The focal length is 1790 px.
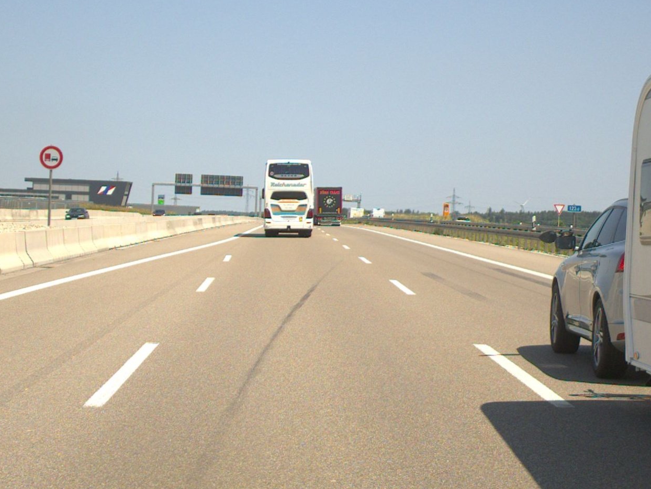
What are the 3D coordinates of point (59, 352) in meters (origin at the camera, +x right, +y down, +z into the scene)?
(-2.68, 1.08, 18.05)

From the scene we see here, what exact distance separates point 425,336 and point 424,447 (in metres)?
9.38

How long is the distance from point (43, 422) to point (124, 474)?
93.5 inches

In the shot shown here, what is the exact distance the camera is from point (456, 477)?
10.1 meters

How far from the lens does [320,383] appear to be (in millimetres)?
15327

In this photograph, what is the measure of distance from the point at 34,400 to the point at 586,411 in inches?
166

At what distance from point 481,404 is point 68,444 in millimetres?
3842

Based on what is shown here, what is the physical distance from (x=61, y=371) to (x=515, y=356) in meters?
4.90

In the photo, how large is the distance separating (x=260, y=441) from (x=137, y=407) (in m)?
2.01

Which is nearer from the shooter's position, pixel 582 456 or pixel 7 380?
pixel 582 456

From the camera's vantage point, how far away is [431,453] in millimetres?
11000

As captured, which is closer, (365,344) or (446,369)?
(446,369)

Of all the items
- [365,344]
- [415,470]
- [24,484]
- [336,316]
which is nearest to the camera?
[24,484]

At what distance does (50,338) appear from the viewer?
19.7 meters

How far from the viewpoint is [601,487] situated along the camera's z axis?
9804mm

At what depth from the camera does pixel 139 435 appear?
11.7m

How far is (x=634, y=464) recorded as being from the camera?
1075 cm

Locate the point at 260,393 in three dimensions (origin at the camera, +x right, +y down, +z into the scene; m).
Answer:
(-0.52, 1.19, 14.39)

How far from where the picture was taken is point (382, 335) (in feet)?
68.7

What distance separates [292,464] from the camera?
1055 centimetres

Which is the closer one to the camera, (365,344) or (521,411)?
(521,411)

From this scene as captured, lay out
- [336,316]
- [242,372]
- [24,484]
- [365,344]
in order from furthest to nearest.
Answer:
[336,316] > [365,344] > [242,372] > [24,484]

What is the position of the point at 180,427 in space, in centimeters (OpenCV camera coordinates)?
(-99, 124, 1220)
